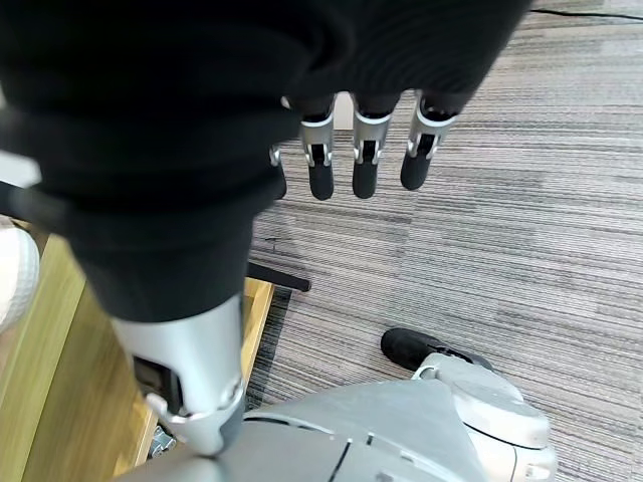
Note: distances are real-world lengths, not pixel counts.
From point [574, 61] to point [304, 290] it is 25.9 in.
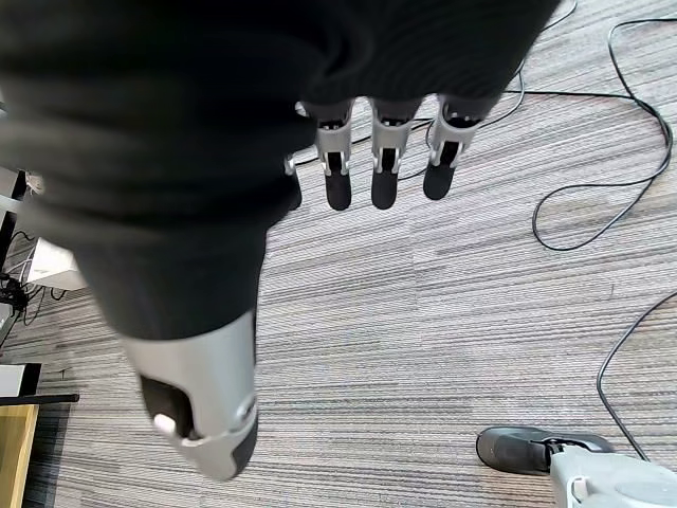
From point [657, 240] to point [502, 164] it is 11.0 in.
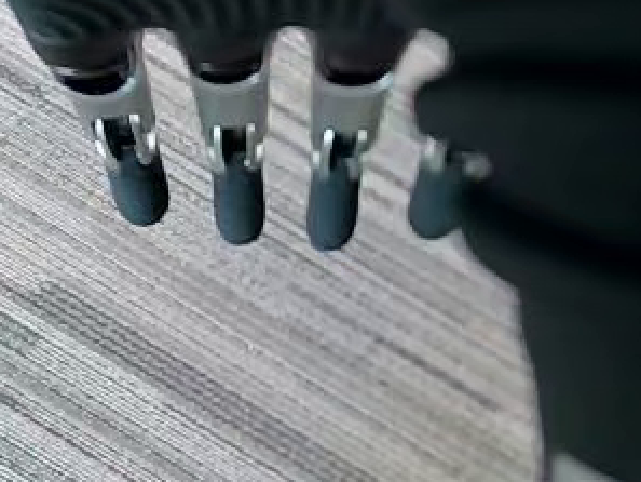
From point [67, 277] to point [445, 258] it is 12.6 in.
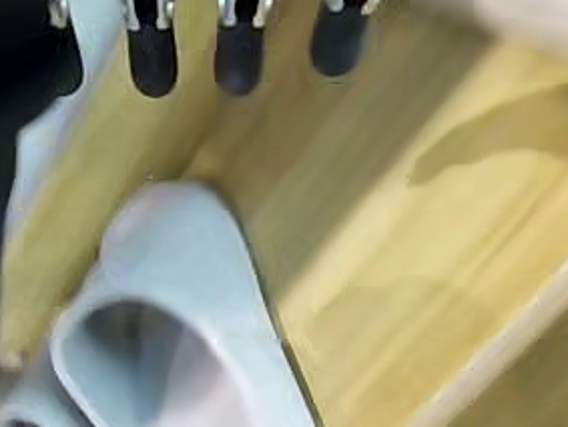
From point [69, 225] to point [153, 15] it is 9.4 in.
